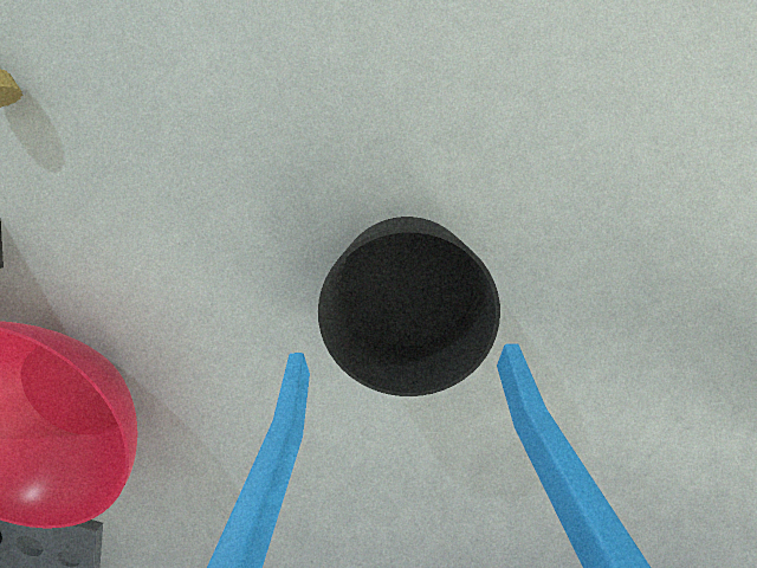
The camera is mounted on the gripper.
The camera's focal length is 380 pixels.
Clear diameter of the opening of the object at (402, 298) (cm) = 8.6
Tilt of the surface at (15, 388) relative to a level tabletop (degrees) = 42
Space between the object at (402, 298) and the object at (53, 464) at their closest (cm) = 13.4
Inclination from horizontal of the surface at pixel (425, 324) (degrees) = 0
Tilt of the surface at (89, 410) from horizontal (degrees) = 0
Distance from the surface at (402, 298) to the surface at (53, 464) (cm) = 28.2
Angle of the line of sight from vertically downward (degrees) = 18
